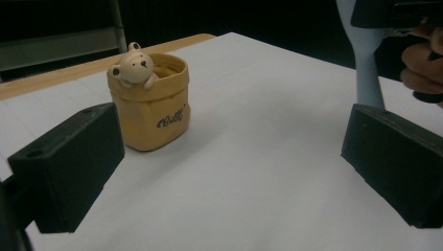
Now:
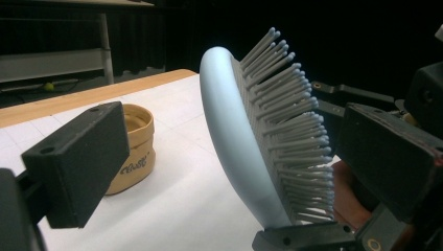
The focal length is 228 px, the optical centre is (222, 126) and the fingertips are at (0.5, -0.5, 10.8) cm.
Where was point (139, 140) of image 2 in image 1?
[175, 88]
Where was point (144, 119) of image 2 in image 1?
[176, 70]
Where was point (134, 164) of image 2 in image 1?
[170, 117]
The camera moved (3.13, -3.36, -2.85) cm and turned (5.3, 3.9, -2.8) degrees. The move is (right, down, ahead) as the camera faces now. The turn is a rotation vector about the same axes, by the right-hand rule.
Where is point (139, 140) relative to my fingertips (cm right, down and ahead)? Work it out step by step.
Same point in image 1: (175, 88)
Lens distortion: small
Without the rotation = (175, 88) rotated by (-5.3, -3.9, 2.8) degrees = (161, 106)
Shift in y = 106 - 140 = -34 px
Pixels from centre = 106 - 126 = -20 px
Depth = (focal length · move down - pixels from centre · move ahead) / shift = (228 · (-3.36) - (-20) · (-2.85)) / (-34) = (-766.08 - 57) / (-34) = -823.08 / (-34) = 24.2 cm
Right of the camera = (x - centre x) · depth / focal length = (139 - 222) · 24.2 / 228 = -8.8 cm
Down from the camera = (y - centre y) · depth / focal length = (140 - 126) · 24.2 / 228 = 1.5 cm
From the fingertips = (right, down, depth) - fingertips = (-8.8, 1.5, 24.2) - (0.5, -0.5, 10.8) = (-9.3, 2.0, 13.4) cm
Between the fingers? no
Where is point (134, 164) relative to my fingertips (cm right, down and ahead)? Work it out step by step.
Same point in image 1: (170, 117)
Lens distortion: small
Without the rotation = (170, 117) rotated by (-5.3, -3.9, 2.8) degrees = (153, 135)
Shift in y = 135 - 164 = -29 px
Pixels from centre = 135 - 126 = 9 px
Depth = (focal length · move down - pixels from centre · move ahead) / shift = (228 · (-3.36) - 9 · (-2.85)) / (-29) = (-766.08 - (-25.65)) / (-29) = -740.43 / (-29) = 25.5 cm
Right of the camera = (x - centre x) · depth / focal length = (134 - 222) · 25.5 / 228 = -9.8 cm
Down from the camera = (y - centre y) · depth / focal length = (164 - 126) · 25.5 / 228 = 4.2 cm
From the fingertips = (right, down, depth) - fingertips = (-9.8, 4.2, 25.5) - (0.5, -0.5, 10.8) = (-10.3, 4.7, 14.7) cm
Between the fingers? no
